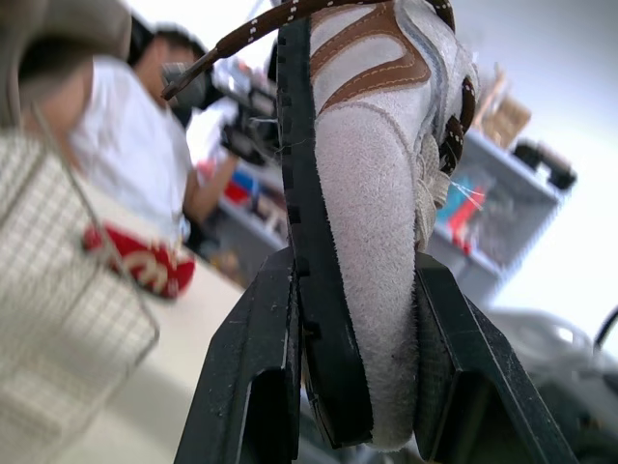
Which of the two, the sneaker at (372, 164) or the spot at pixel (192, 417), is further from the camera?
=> The sneaker at (372, 164) is farther.
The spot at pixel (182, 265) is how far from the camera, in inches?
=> Its depth is about 22.0 in.
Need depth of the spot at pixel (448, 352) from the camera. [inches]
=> About 2.4 in from the camera.
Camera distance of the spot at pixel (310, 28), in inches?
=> Maybe 5.2 in.
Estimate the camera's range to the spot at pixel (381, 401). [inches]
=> I'd estimate 2.7 in.
